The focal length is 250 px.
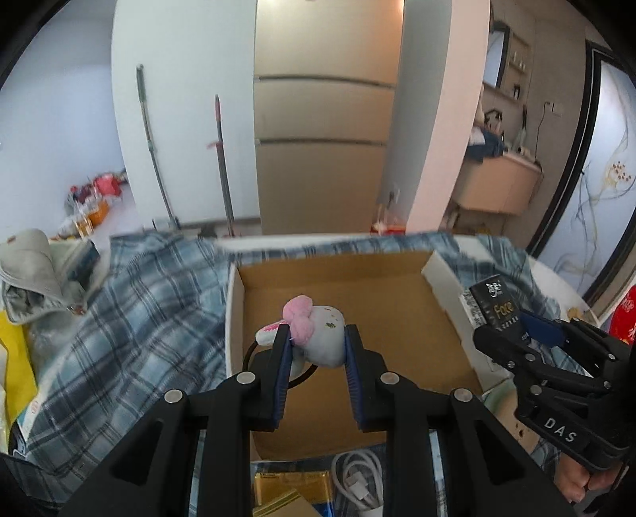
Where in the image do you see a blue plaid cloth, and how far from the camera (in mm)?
(139, 318), 198 mm

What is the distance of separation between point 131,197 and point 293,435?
2762 millimetres

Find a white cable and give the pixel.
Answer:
(358, 477)

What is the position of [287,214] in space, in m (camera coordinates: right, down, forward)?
(-0.134, -0.235, 1.040)

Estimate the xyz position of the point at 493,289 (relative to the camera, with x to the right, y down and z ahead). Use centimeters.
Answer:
(12.8, 1.5, 14.4)

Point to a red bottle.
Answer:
[624,314]

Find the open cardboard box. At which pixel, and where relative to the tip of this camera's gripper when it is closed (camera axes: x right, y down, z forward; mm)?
(445, 278), offset (153, -22, 134)

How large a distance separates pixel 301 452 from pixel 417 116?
1.341 m

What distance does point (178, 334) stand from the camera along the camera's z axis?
20.2 centimetres

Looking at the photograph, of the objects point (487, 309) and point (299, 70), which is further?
point (299, 70)

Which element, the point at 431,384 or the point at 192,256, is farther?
the point at 192,256

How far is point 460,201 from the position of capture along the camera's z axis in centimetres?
124.1

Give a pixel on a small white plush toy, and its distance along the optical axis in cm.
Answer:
(322, 338), 10.8 cm

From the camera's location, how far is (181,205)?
1419 millimetres

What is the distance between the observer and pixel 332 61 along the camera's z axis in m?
0.613

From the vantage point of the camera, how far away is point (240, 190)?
1.436 m

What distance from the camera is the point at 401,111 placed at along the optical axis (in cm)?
111.6

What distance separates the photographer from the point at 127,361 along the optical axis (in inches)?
6.56

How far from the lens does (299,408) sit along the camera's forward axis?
0.180 m

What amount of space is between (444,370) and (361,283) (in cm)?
13.9

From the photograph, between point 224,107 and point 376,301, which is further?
point 224,107

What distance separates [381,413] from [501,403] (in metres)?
0.206
